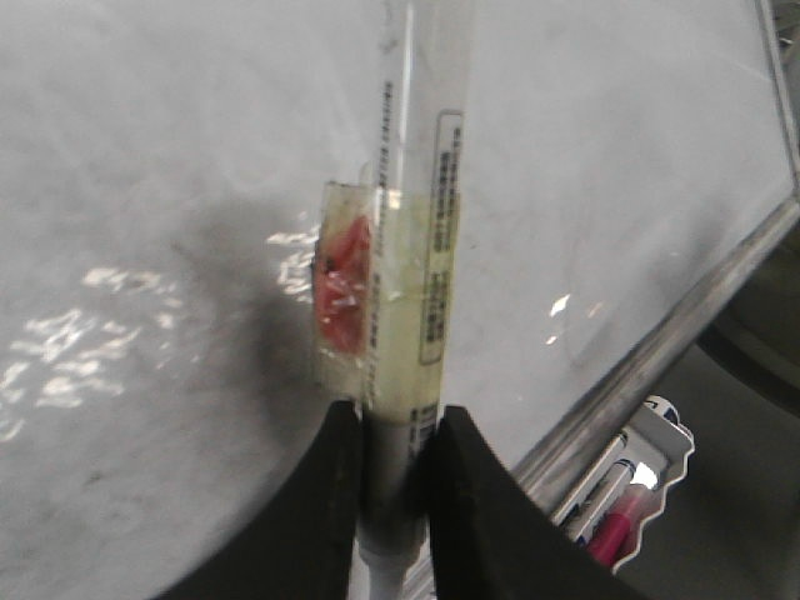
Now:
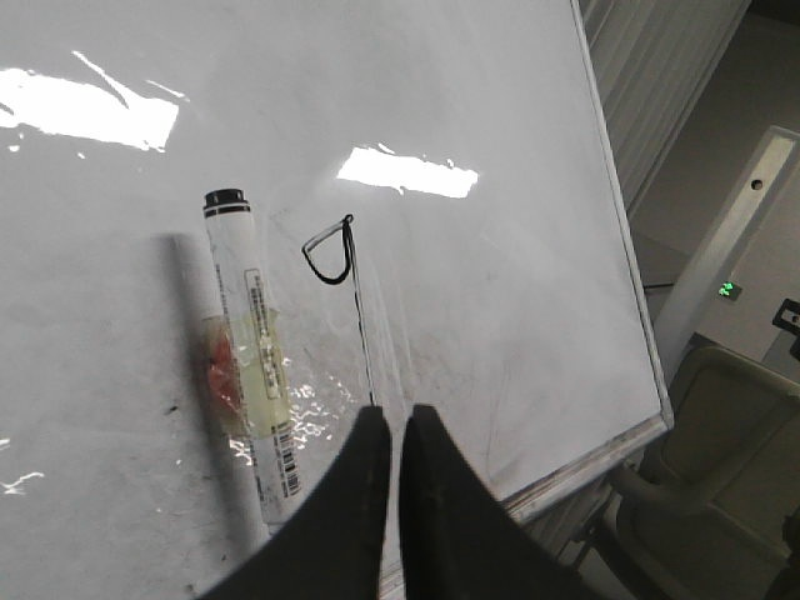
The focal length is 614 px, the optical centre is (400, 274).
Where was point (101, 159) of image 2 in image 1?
out of view
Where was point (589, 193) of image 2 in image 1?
out of view
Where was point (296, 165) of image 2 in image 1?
out of view
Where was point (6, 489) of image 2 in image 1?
out of view
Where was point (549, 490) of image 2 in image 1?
[660, 349]
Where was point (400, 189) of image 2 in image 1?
out of view
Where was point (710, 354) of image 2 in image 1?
out of view
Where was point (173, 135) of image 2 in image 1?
out of view
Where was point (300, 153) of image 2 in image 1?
out of view
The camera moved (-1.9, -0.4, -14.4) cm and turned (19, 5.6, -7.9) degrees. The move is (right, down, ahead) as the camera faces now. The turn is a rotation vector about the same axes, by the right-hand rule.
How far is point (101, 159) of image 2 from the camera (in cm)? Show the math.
Same point in image 1: out of view, so can't triangulate
Depth ~ 20.5 cm
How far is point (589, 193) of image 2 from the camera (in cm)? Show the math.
Same point in image 1: out of view, so can't triangulate
Depth ~ 60.2 cm
